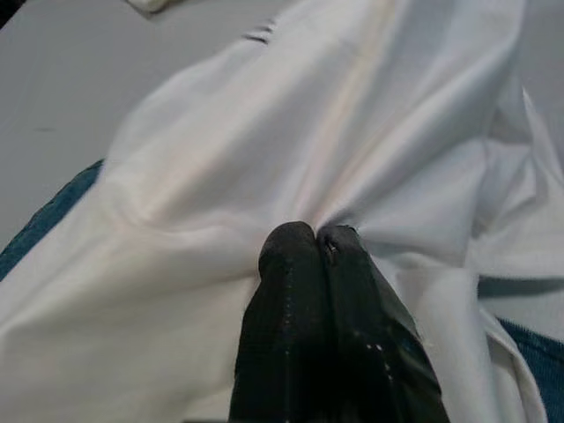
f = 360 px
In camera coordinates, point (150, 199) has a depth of 4.0 in.
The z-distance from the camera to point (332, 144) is 4.3 in.
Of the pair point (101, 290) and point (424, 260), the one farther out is point (424, 260).
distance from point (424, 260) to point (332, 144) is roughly 1.8 in
